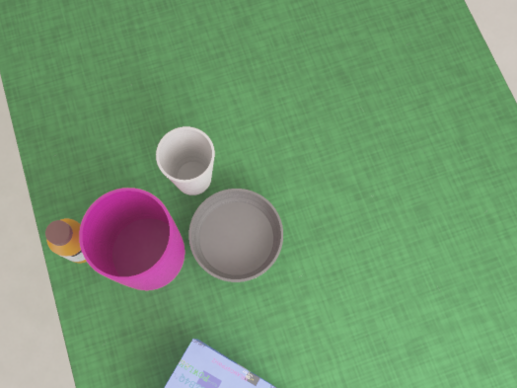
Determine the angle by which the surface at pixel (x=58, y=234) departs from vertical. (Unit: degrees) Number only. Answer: 90
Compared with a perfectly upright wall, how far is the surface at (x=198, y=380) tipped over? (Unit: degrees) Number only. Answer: 66
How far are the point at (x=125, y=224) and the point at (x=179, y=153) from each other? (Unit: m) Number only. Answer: 0.124
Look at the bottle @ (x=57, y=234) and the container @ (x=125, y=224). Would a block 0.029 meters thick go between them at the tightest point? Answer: no
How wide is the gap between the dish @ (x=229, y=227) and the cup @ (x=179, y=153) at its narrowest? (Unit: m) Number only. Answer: 0.016
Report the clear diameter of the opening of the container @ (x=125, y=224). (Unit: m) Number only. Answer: 0.101
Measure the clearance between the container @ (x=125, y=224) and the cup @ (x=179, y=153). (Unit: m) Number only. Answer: 0.035
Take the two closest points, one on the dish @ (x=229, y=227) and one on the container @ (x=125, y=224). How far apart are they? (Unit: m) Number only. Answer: 0.009
